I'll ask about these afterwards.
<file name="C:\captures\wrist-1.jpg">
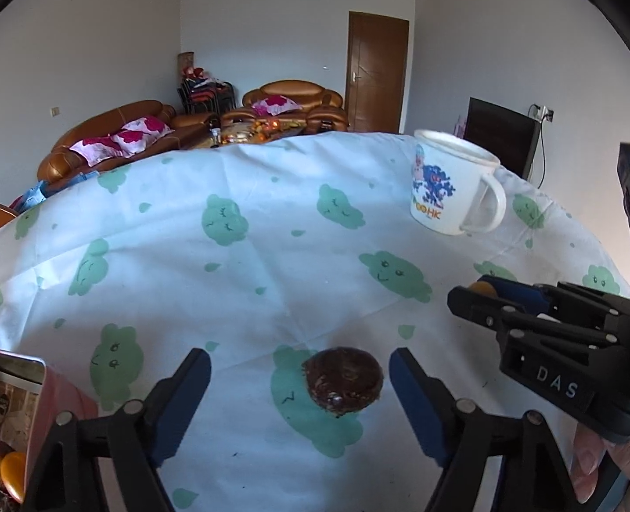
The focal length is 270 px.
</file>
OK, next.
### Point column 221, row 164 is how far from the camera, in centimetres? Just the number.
27

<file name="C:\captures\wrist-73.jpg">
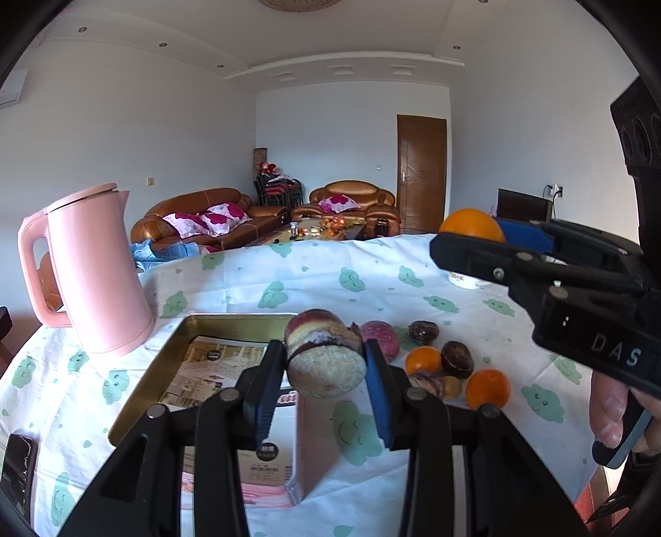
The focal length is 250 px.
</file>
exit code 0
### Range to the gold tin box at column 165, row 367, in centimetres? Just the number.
22

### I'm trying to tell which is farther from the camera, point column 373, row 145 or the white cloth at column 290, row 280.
point column 373, row 145

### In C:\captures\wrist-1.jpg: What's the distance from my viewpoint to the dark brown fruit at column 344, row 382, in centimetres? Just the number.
12

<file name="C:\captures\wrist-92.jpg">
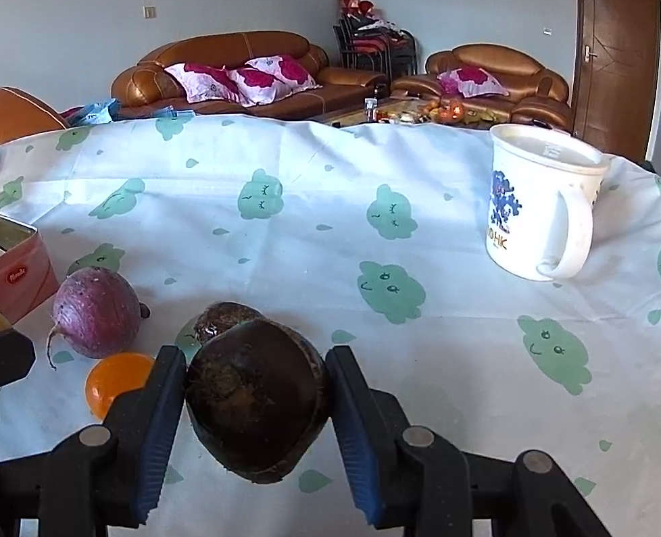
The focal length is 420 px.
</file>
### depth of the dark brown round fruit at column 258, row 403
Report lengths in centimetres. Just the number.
10

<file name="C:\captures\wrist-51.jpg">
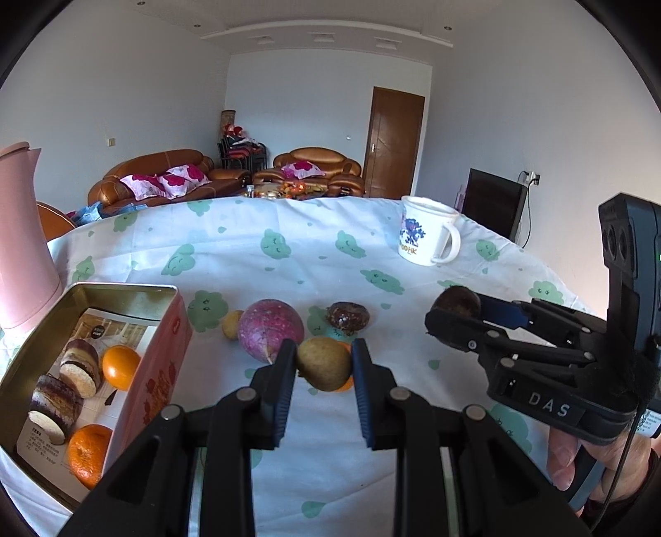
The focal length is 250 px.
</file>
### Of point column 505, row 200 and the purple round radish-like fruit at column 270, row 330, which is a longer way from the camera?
point column 505, row 200

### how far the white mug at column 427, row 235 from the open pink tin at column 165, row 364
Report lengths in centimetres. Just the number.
37

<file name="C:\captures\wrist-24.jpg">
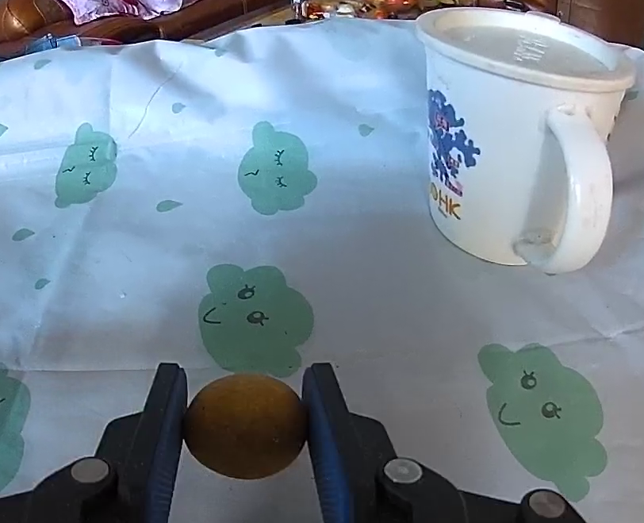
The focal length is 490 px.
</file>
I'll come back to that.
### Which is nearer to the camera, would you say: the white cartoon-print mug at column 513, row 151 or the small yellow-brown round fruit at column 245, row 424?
small yellow-brown round fruit

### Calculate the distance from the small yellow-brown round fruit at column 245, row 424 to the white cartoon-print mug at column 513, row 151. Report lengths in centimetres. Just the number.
14

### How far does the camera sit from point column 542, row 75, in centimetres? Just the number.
15

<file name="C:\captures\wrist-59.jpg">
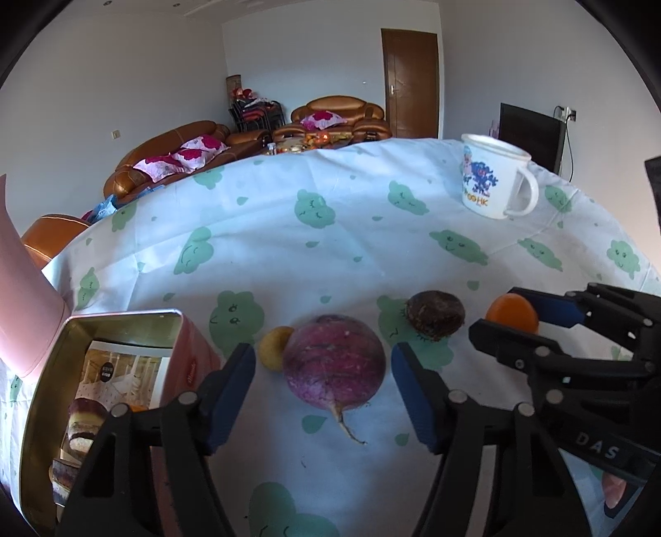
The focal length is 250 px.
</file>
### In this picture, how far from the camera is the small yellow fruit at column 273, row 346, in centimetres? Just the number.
14

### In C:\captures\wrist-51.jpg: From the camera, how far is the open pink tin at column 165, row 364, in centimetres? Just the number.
15

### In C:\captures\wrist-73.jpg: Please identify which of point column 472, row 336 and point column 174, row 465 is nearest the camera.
point column 174, row 465

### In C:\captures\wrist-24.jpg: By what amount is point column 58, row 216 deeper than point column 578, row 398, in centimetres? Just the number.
9

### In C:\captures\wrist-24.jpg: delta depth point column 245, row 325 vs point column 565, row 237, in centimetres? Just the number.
3

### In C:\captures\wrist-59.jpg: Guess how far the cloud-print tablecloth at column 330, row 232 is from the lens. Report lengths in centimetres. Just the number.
26

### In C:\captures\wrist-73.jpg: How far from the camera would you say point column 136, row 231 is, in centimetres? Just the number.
201

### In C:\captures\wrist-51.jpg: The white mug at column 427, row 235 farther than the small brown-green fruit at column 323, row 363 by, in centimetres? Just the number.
26

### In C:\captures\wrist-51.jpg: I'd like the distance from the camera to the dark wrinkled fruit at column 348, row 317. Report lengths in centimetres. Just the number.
23

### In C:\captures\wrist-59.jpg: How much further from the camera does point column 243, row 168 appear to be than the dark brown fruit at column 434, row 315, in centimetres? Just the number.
14

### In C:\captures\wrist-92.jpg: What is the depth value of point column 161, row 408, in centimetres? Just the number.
9

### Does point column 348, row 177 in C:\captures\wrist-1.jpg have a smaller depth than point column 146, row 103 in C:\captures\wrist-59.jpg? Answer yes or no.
yes

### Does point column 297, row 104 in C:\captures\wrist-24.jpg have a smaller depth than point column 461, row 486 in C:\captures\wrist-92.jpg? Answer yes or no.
no

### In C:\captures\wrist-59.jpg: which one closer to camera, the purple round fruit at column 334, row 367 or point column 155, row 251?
purple round fruit at column 334, row 367

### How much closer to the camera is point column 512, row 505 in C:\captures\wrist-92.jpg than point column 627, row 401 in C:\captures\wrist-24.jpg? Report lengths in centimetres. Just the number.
9

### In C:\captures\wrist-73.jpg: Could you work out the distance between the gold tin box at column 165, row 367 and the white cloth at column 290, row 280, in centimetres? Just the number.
27

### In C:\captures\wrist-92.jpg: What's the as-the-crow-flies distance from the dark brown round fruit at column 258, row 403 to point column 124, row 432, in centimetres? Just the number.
4

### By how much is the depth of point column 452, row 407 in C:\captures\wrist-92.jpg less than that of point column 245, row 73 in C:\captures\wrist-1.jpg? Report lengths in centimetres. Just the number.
312

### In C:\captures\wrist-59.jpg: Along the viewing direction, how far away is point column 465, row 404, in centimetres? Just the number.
7

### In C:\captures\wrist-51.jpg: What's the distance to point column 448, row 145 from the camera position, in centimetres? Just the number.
262

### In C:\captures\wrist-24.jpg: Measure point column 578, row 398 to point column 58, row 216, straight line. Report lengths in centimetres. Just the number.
27

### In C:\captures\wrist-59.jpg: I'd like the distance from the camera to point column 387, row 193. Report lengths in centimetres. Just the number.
31

